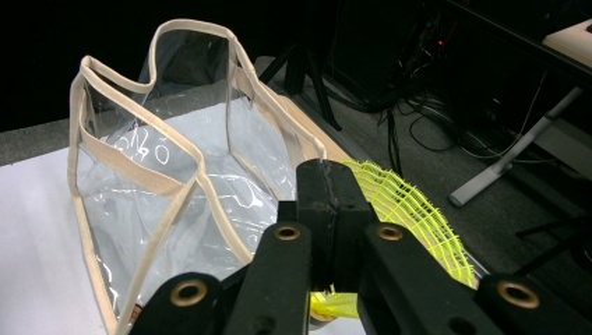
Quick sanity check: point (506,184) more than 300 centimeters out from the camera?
nope
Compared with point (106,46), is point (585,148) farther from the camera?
yep
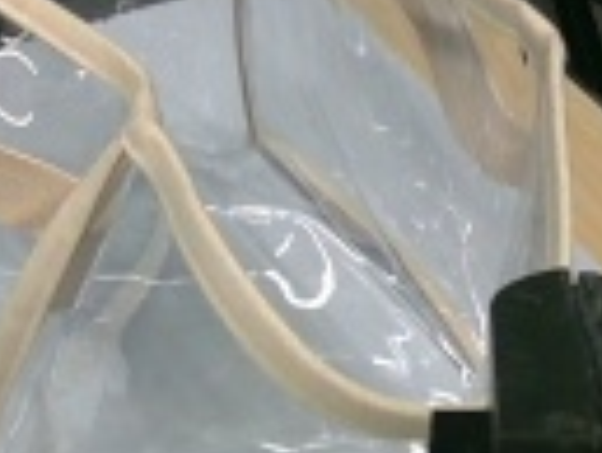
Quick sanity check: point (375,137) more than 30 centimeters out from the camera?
yep
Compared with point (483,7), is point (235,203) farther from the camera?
yep
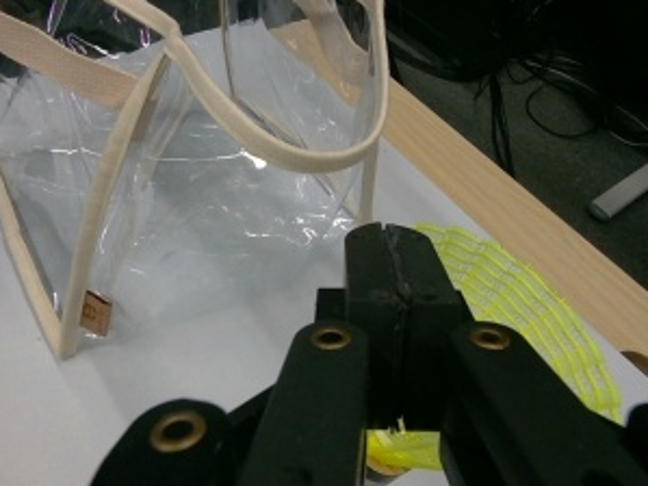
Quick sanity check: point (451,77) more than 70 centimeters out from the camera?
yep
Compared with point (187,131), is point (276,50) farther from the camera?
yep
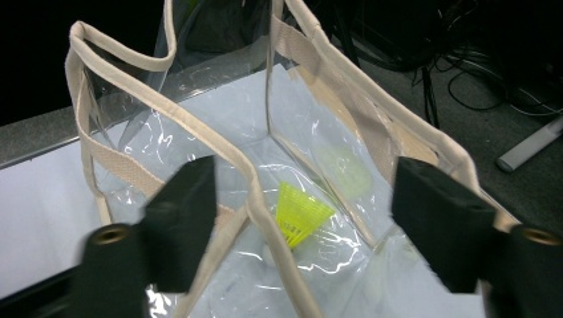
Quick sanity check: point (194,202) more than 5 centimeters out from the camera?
yep
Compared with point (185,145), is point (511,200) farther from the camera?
yep
